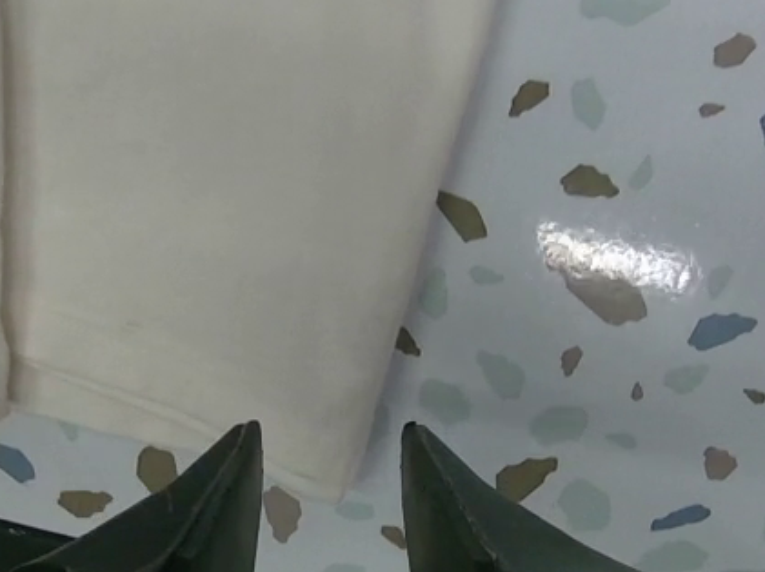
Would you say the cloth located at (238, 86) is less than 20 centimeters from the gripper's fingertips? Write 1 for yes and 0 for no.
1
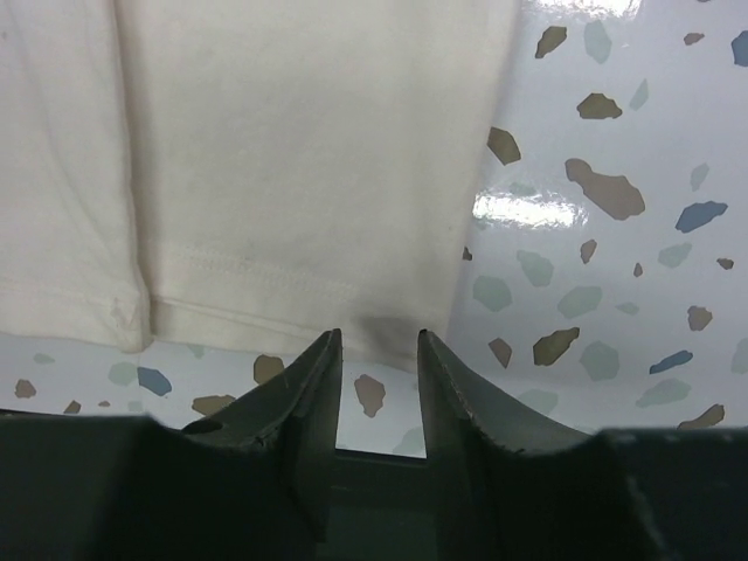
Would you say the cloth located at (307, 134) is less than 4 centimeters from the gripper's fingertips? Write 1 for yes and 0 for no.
0
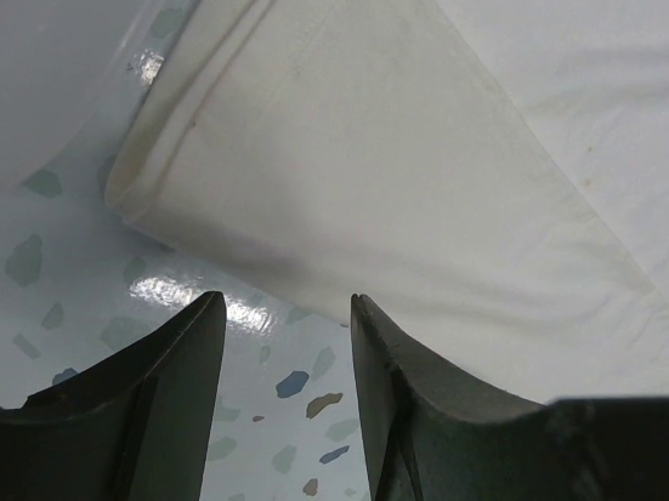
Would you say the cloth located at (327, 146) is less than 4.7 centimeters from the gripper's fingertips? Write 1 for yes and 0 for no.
0
